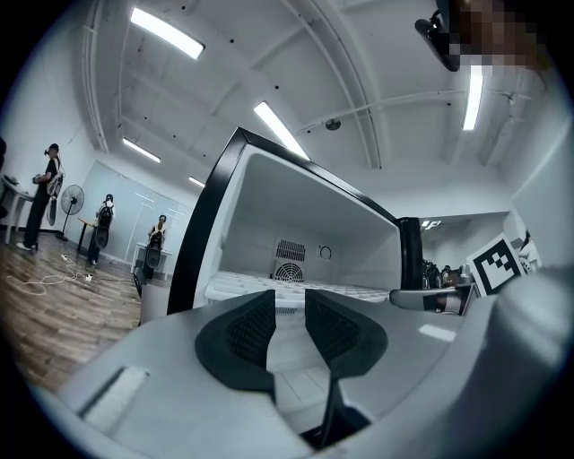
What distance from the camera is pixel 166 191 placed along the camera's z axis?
9.589 feet

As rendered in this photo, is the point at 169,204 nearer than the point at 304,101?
No

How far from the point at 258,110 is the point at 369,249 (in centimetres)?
193.0

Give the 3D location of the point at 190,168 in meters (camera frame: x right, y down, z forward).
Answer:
(-2.896, -1.714, 3.287)

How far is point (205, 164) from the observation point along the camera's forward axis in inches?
131.18

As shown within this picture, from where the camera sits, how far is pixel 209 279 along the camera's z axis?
101mm

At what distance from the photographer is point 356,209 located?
0.764 feet

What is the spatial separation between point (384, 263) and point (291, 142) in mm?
1999

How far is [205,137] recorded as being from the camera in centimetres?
255.7

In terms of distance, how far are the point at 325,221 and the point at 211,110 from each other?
3.26m

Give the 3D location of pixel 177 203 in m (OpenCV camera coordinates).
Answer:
(-3.080, -0.610, 3.078)

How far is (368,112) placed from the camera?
1.48 m

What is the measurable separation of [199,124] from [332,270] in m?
3.66

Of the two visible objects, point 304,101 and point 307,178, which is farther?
point 304,101

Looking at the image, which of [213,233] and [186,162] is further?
[186,162]

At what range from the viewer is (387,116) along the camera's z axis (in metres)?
1.44

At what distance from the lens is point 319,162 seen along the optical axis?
284.2 cm

